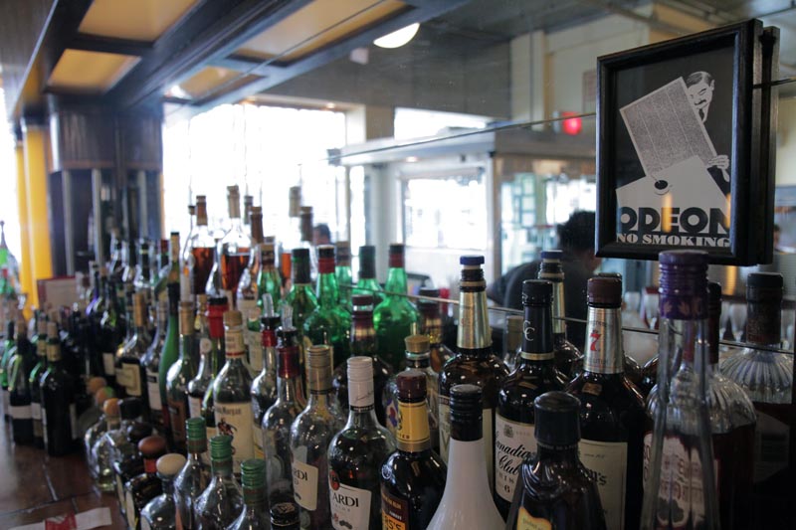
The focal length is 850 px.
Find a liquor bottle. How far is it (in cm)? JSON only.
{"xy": [611, 410], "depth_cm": 85.6}
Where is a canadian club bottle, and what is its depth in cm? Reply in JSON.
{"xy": [524, 391], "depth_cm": 90.6}
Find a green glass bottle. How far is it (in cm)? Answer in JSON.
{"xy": [395, 312], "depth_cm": 145.7}
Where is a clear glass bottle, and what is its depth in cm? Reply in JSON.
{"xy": [314, 441], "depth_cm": 109.8}
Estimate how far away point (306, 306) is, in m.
1.453
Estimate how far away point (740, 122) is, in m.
0.882
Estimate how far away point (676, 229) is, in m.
0.938
